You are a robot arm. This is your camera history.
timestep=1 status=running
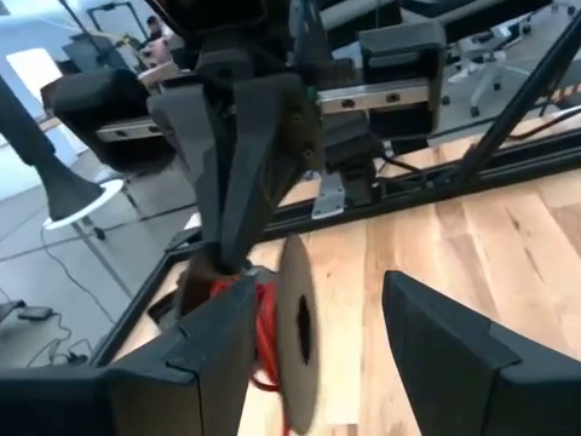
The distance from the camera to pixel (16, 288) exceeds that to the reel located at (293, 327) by 118.4in.
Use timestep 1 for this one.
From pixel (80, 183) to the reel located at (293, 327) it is 77.5in.
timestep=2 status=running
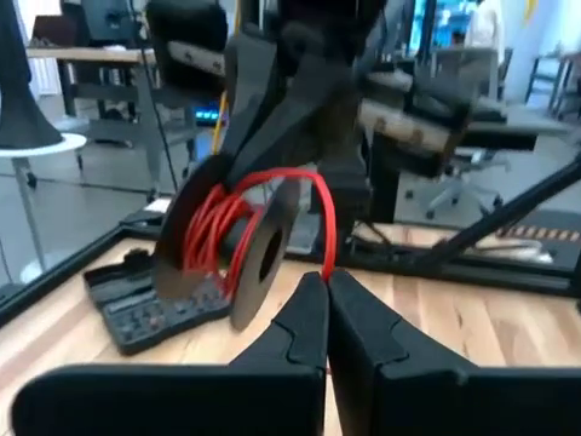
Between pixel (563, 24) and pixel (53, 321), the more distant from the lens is pixel (563, 24).
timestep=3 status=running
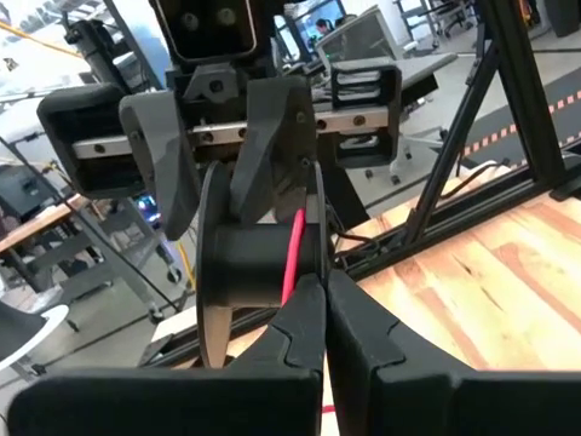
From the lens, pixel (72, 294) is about 119.6in away.
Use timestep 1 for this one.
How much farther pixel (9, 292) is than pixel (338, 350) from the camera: 107.5in.
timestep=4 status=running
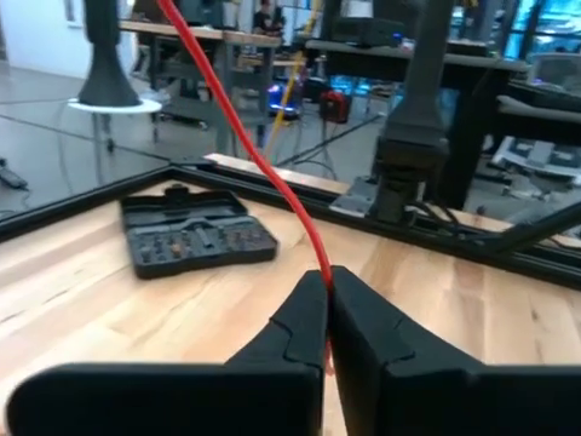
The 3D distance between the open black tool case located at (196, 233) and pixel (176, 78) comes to 134.2in.
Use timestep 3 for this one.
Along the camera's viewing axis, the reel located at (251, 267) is 4.7in out.
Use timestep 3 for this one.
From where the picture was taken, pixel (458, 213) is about 24.7in away.
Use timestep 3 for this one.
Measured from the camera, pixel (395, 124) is 8.4in away.
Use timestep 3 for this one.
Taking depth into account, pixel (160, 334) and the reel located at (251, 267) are 29.2in apart.
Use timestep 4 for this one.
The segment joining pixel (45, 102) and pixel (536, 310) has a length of 189.5in.
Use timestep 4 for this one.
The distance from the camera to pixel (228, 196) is 23.2in.
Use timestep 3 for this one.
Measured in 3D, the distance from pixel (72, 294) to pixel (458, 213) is 125.0in.
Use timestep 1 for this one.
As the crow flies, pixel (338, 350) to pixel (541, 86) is 15.2in.
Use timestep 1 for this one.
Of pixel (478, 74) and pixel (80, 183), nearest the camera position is pixel (80, 183).
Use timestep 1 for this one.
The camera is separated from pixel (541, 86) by 18.1in.
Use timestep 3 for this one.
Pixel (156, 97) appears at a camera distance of 7.4in.
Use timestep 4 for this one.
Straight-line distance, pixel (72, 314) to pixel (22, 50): 237.0in.
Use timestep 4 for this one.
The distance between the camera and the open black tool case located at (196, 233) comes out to 17.8in.
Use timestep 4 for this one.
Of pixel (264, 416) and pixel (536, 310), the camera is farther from pixel (536, 310).
